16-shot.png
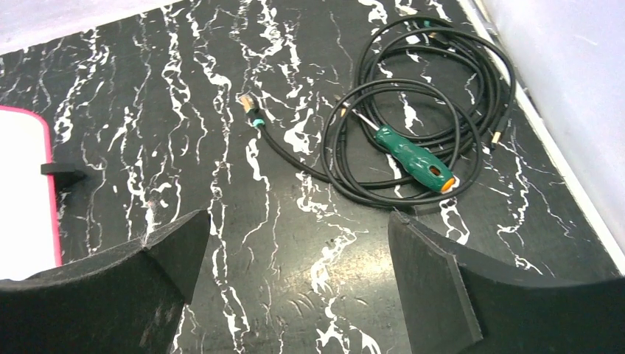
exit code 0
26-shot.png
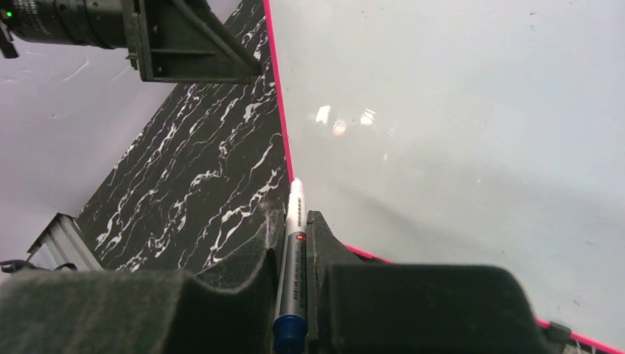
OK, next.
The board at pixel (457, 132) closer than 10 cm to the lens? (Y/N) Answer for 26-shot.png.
N.
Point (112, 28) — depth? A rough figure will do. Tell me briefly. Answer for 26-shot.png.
26 cm, roughly.
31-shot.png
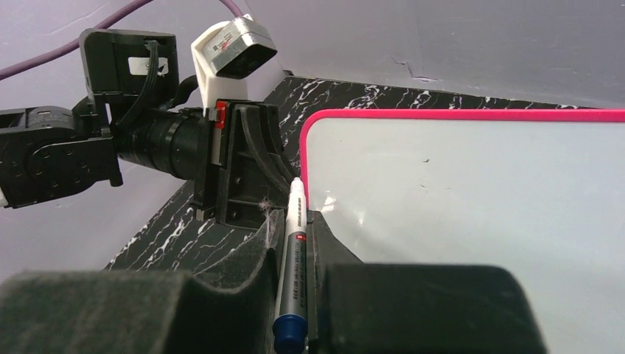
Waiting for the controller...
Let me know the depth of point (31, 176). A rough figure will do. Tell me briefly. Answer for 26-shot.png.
Maybe 61 cm.
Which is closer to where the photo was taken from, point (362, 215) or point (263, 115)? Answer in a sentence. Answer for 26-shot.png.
It looks like point (362, 215) is nearer.
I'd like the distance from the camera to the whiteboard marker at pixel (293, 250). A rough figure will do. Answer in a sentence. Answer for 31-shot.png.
The depth is 12 cm.
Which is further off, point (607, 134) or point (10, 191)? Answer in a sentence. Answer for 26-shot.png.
Point (10, 191) lies farther out.
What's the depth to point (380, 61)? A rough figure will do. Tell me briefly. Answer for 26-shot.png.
22 cm, roughly.
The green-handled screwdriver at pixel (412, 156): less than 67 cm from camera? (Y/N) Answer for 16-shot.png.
Y.
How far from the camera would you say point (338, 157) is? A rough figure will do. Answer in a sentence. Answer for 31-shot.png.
The depth is 21 cm.
